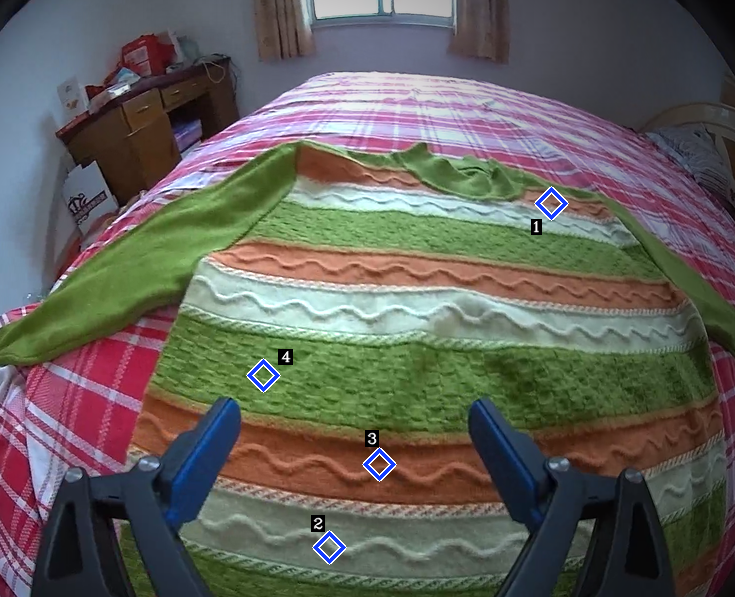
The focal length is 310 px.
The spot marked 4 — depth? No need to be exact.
6 in

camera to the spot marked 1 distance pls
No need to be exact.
10 in

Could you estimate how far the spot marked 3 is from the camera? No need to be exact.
4 in

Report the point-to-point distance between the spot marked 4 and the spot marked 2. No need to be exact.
3 in

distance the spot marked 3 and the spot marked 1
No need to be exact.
11 in

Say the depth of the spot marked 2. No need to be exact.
4 in

